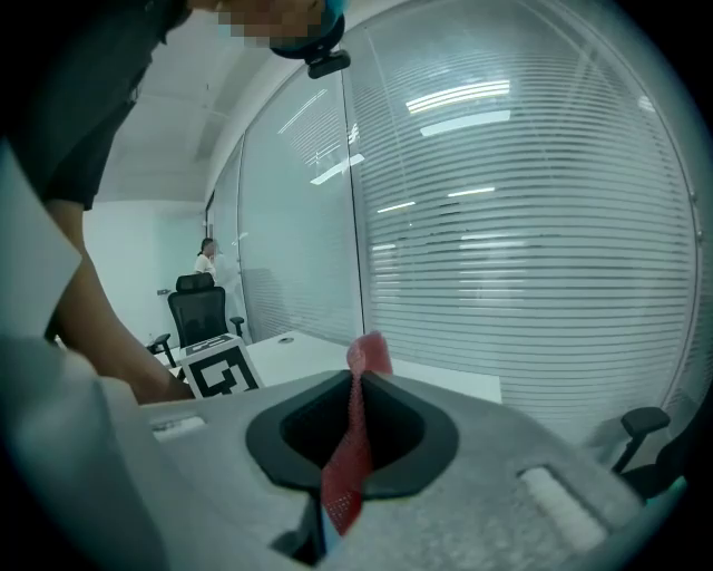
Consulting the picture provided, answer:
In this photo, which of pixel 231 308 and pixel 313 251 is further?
pixel 231 308

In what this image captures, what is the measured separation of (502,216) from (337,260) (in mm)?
492

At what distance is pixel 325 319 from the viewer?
0.654 m

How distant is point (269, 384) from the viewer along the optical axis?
355 mm

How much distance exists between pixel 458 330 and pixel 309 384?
0.409m

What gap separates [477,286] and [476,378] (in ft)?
0.697

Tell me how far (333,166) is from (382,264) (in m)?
0.407

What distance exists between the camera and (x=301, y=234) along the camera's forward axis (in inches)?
26.48

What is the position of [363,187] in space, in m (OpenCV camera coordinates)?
(0.018, -0.305, 0.482)

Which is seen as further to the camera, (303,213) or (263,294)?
(263,294)

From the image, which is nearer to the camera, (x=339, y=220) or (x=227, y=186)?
(x=339, y=220)

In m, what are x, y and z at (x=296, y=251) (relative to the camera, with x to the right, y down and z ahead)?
(-0.268, -0.149, 0.703)

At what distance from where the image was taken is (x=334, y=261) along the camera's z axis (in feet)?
1.915

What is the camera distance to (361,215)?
0.500 m

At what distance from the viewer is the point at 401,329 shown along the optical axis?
1.554ft

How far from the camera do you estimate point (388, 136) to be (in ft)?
1.341

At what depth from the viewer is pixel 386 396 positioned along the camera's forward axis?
7.6cm
